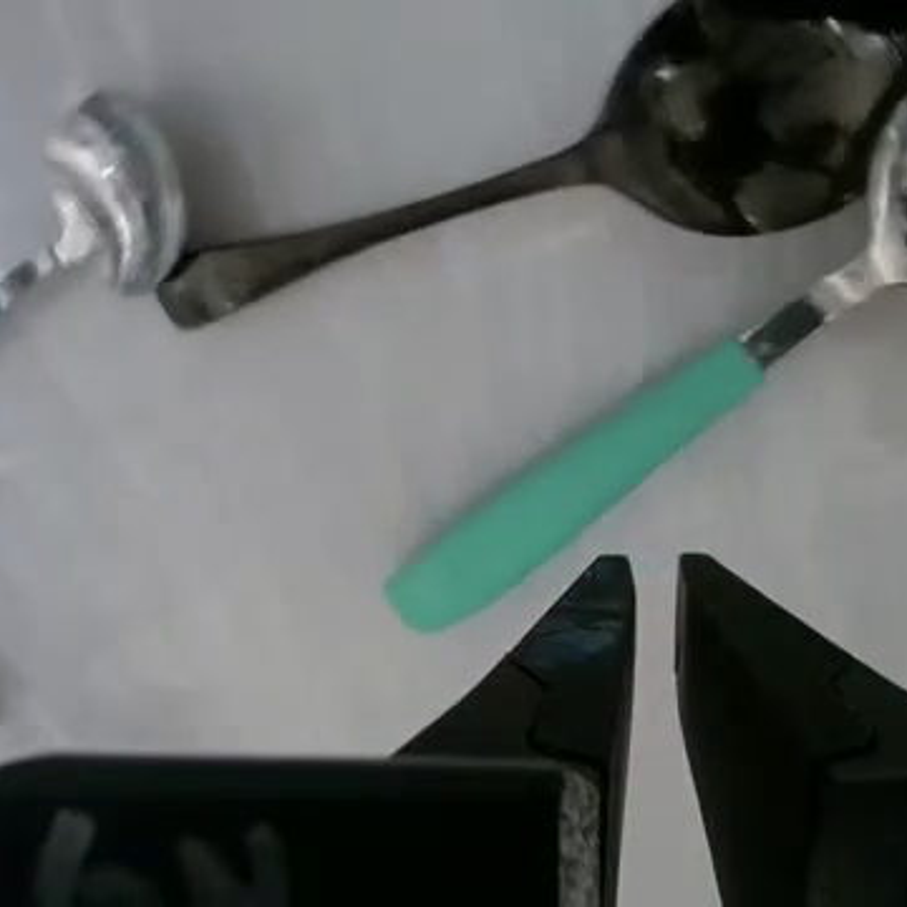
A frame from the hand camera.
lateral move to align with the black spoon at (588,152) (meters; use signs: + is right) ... -0.007
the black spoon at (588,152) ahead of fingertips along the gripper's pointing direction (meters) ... 0.046
